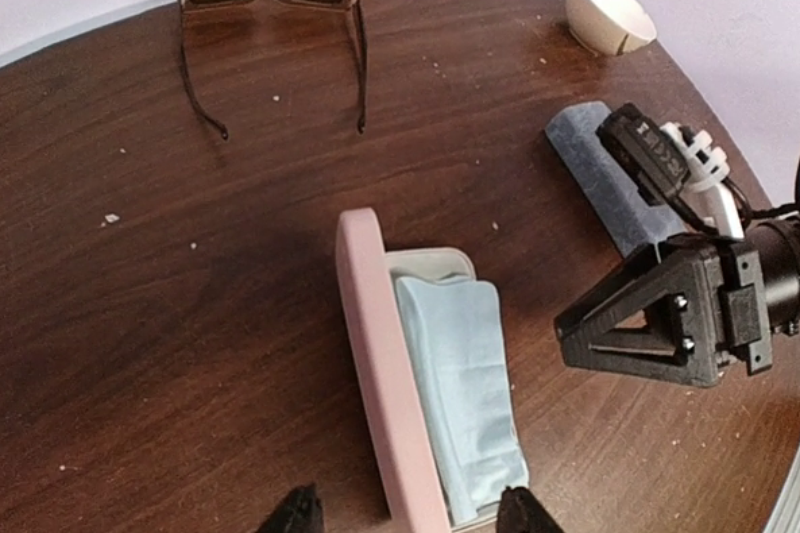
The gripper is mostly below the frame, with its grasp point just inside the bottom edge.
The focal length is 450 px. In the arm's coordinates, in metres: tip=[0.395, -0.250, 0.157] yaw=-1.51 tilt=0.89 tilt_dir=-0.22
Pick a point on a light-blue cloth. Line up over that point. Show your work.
Light-blue cloth: at (452, 320)
Where the gripper would land: (320, 482)
Offset right in the image ≈ 0.071 m
Offset up in the image ≈ 0.095 m
Image right, in the arm's axes = (cos(yaw), sin(yaw)) = (cos(-1.51), sin(-1.51)) = (0.061, -0.998)
Image up, in the arm's axes = (-sin(yaw), cos(yaw)) = (0.998, 0.061)
Move = offset right × image right + offset up × image up = 0.071 × (0.061, -0.998) + 0.095 × (0.998, 0.061) = (0.099, -0.065) m
Goal = tip + move = (0.395, -0.250) + (0.099, -0.065) = (0.494, -0.315) m
Distance to move = √(0.099² + (-0.065)²) = 0.118 m
Lined up before the move (within 0.02 m)? 0.118 ≥ 0.02, so no
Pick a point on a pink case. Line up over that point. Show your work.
Pink case: at (389, 391)
Where the gripper would land: (320, 482)
Offset right in the image ≈ 0.012 m
Offset up in the image ≈ 0.038 m
Image right, in the arm's axes = (cos(yaw), sin(yaw)) = (cos(-1.51), sin(-1.51)) = (0.061, -0.998)
Image up, in the arm's axes = (-sin(yaw), cos(yaw)) = (0.998, 0.061)
Move = offset right × image right + offset up × image up = 0.012 × (0.061, -0.998) + 0.038 × (0.998, 0.061) = (0.039, -0.010) m
Goal = tip + move = (0.395, -0.250) + (0.039, -0.010) = (0.434, -0.260) m
Distance to move = √(0.039² + (-0.010)²) = 0.040 m
Lined up before the move (within 0.02 m)? 0.040 ≥ 0.02, so no
